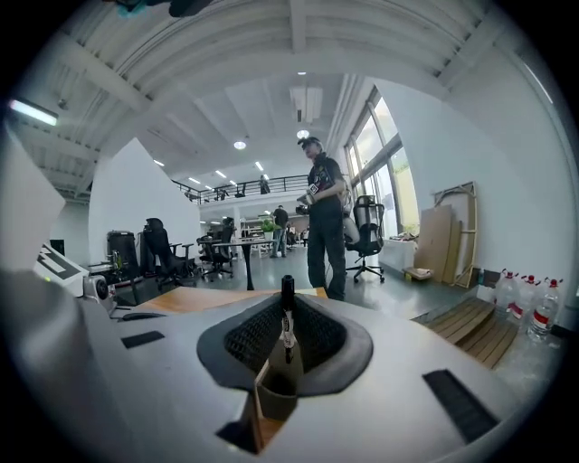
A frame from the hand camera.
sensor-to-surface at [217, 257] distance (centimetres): 246
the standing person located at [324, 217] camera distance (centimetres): 129
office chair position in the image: [367, 226]
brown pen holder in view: no
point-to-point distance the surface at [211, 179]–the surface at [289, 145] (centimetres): 461
